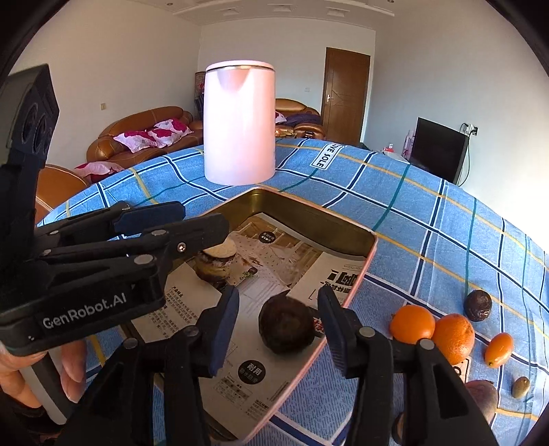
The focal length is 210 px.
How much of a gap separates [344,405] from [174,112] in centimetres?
357.9

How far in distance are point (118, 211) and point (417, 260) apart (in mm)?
304

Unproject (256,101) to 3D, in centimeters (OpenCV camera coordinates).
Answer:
(-3.3, -21.0, 27.7)

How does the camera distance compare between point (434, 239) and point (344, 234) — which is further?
point (434, 239)

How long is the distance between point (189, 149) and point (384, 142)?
10.693 ft

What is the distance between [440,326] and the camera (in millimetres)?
122

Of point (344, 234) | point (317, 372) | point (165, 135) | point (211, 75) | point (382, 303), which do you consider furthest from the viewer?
point (165, 135)

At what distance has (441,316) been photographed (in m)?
0.152

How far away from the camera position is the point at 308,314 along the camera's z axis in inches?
5.31

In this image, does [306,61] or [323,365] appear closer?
[323,365]

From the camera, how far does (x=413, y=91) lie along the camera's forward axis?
5.478ft

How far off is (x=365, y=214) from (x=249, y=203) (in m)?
0.170

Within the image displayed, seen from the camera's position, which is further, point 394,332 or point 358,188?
point 358,188

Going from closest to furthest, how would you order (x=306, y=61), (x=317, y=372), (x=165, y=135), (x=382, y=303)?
1. (x=317, y=372)
2. (x=382, y=303)
3. (x=165, y=135)
4. (x=306, y=61)

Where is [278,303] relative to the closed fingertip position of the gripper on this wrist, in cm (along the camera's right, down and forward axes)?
(0.0, 0.9, 0.9)

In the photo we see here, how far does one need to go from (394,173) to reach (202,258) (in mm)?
345

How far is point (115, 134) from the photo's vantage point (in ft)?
5.333

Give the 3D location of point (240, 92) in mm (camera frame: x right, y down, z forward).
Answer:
(-55, -215, 259)

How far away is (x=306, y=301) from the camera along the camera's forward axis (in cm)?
17.1

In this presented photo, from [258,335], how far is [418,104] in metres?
2.704

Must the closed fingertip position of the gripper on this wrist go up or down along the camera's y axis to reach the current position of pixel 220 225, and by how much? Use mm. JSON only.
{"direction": "up", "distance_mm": 43}

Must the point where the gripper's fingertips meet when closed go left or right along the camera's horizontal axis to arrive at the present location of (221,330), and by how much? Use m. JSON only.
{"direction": "left", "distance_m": 0.025}

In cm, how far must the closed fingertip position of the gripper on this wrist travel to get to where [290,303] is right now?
1.4

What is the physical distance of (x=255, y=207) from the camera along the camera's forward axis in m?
0.256

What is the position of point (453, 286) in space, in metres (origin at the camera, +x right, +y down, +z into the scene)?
(0.210, 0.060, 0.181)

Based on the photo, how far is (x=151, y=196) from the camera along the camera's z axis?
1.022 ft

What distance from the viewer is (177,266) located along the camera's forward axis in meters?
0.192
